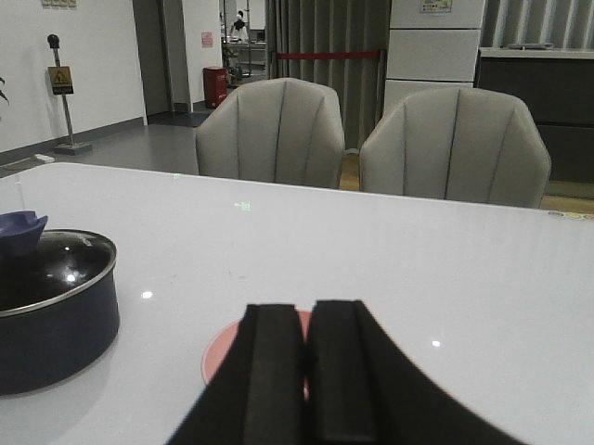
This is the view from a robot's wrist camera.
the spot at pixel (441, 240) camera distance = 73cm
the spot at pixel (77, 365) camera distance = 44cm
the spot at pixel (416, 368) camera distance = 9cm
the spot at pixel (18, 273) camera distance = 42cm
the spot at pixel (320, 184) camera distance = 135cm
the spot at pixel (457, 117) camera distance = 128cm
